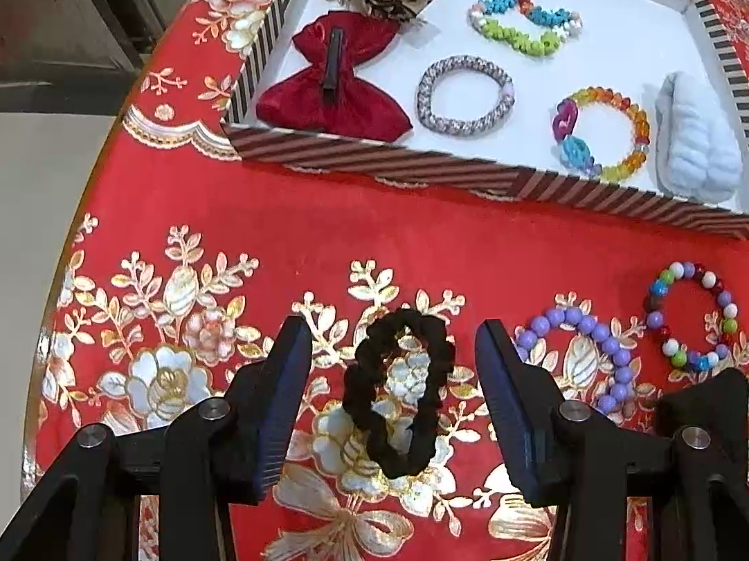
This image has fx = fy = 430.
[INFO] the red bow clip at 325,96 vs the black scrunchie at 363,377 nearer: the black scrunchie
